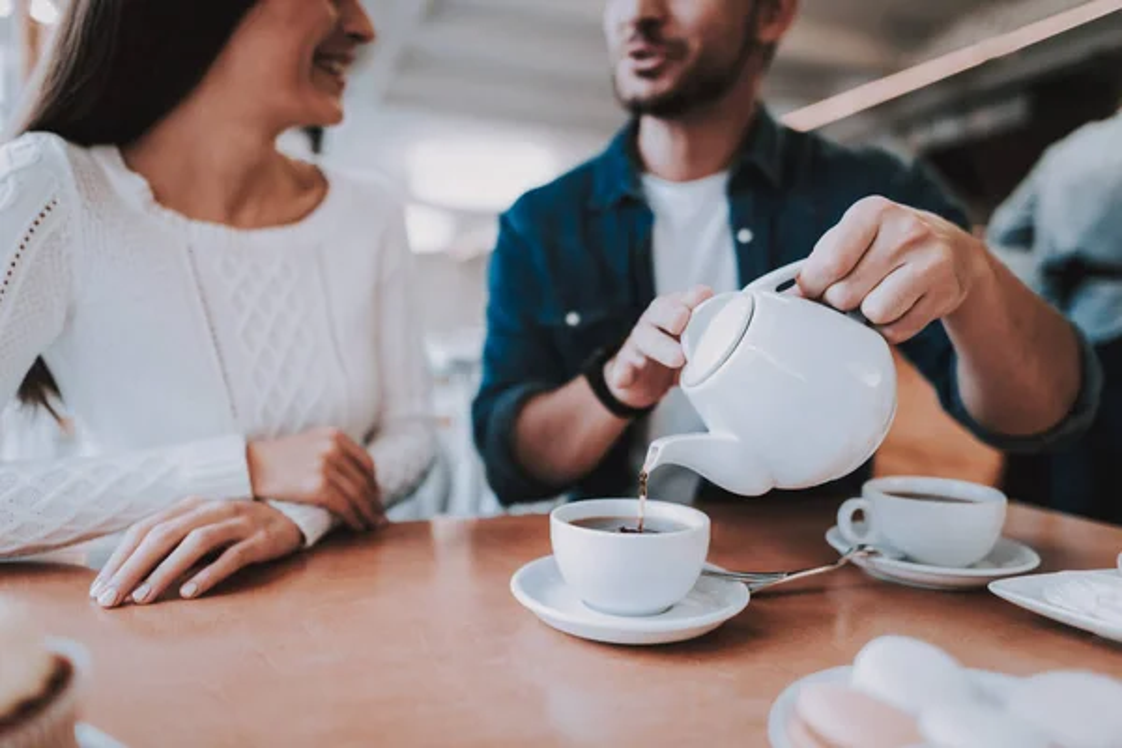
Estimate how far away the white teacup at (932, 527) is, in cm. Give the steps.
Opposite edges: (838, 510), (1002, 530)
True size ≈ 15.6 cm
Size in the image = √((1002 − 838)² + (530 − 510)²) = 165 px
Focal length ≈ 810 px
Distance from the camera = focal length × true size ÷ size in the image = 810 × 15.6 ÷ 165 = 76.6 cm
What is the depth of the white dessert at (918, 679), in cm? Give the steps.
Opposite edges: (863, 647), (966, 696)
True size ≈ 6.0 cm
Size in the image = √((966 − 863)² + (696 − 647)²) = 114 px
Distance from the camera = focal length × true size ÷ size in the image = 810 × 6.0 ÷ 114 = 42.6 cm
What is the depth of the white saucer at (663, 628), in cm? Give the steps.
Opposite edges: (510, 579), (744, 609)
True size ≈ 18.3 cm
Size in the image = √((744 − 510)² + (609 − 579)²) = 236 px
Distance from the camera = focal length × true size ÷ size in the image = 810 × 18.3 ÷ 236 = 62.8 cm
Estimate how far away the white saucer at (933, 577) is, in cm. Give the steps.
Opposite edges: (830, 547), (1042, 562)
True size ≈ 19.9 cm
Size in the image = √((1042 − 830)² + (562 − 547)²) = 213 px
Distance from the camera = focal length × true size ÷ size in the image = 810 × 19.9 ÷ 213 = 75.7 cm
